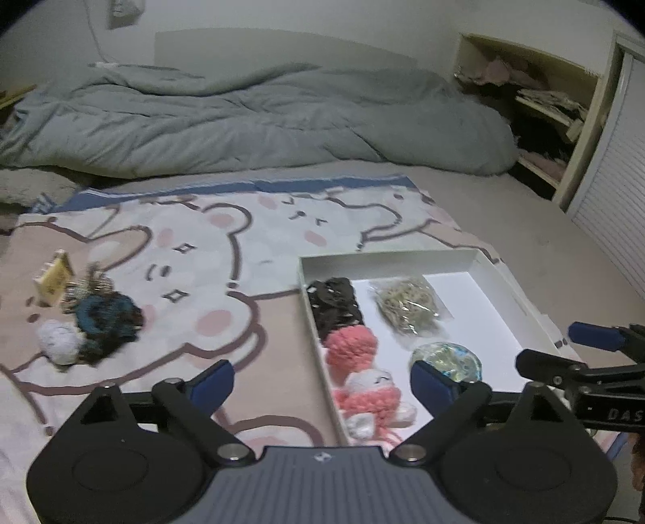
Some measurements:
What distance separates the spot at pixel [296, 421] from the camera in centimetres? A rough figure will do. Digits only.
28

how far is it the spot at pixel [362, 352] to the spot at pixel [296, 421]
I need it in centimetres. A rough figure will do. Digits only.
9

Tell me by how much the spot at pixel [192, 166] is farther from the camera than the spot at pixel [200, 327]. I need it in centimetres. A rough figure will do. Digits only.
30

From where this photo was taken, how far away is the spot at pixel [362, 352] in centimetres? A rough figure will do. Digits only.
29

